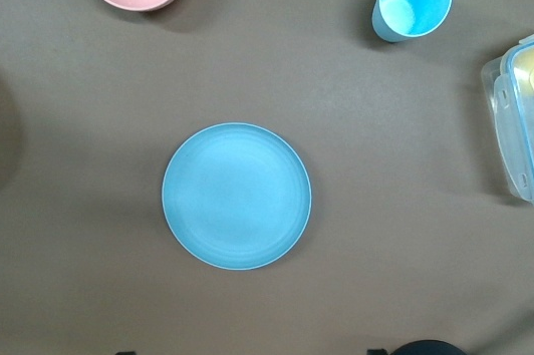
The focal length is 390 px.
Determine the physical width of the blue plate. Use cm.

20 centimeters.

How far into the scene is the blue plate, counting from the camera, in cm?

54 centimeters.

